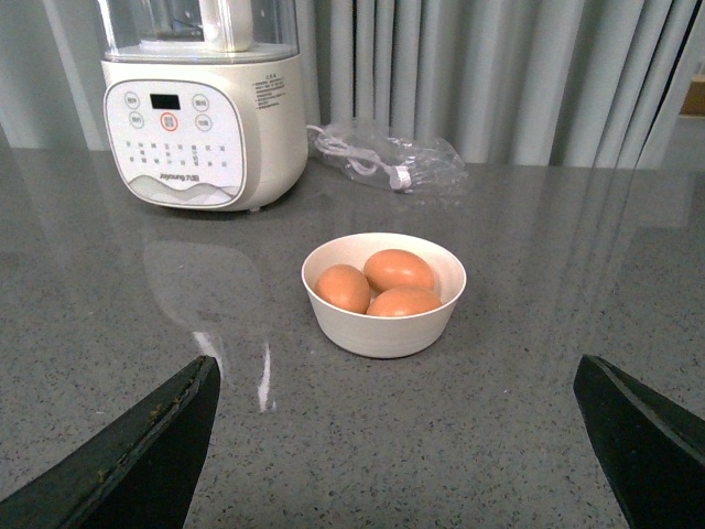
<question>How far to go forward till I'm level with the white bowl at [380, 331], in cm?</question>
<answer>Approximately 15.0 centimetres.</answer>
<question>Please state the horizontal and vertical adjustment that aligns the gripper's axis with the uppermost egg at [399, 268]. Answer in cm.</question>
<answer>The gripper should go 2.7 centimetres to the right and 10.1 centimetres down.</answer>
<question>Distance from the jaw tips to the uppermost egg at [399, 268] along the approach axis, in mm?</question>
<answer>The uppermost egg at [399, 268] is 222 millimetres ahead.</answer>
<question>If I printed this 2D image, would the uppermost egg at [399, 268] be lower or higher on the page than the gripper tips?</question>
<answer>In the 2D image, the uppermost egg at [399, 268] appears higher than the gripper tips.</answer>
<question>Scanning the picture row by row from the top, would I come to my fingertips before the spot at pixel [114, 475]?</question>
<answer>Yes.</answer>
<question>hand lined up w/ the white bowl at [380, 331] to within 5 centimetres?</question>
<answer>No</answer>
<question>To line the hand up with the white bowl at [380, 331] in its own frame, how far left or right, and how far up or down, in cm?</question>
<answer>In the tool frame, pointing the fingers straight at the white bowl at [380, 331] calls for a shift of 0.9 centimetres to the right and 10.7 centimetres down.</answer>
